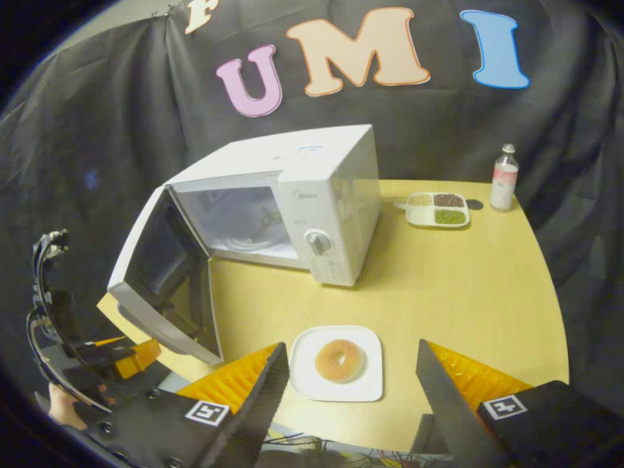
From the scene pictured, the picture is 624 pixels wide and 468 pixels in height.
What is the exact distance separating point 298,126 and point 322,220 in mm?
565

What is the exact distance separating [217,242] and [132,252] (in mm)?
322

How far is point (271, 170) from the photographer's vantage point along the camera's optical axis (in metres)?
0.37

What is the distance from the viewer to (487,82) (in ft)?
1.38

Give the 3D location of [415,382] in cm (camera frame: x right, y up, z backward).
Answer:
(13.1, -22.6, -25.9)

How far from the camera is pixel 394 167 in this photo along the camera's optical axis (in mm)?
737

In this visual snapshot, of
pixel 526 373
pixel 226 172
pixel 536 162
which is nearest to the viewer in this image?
pixel 526 373

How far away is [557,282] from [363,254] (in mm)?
836

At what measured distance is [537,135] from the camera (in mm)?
430

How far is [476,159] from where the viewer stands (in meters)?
0.59

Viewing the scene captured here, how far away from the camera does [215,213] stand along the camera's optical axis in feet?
2.10

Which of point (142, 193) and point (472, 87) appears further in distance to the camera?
point (142, 193)

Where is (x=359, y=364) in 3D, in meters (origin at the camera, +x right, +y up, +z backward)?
(0.059, -0.201, -0.295)

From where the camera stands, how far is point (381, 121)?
2.125ft

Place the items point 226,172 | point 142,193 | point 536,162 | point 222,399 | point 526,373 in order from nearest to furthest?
point 222,399
point 526,373
point 226,172
point 536,162
point 142,193

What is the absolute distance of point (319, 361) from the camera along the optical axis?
1.020 feet

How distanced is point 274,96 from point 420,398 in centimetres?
93.9

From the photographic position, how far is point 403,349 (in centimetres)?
31.1

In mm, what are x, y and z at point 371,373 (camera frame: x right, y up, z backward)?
(75, -218, -288)

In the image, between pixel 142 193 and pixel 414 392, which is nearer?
pixel 414 392

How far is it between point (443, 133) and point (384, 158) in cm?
20.7

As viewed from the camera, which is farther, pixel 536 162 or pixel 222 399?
pixel 536 162

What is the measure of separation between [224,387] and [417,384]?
285mm
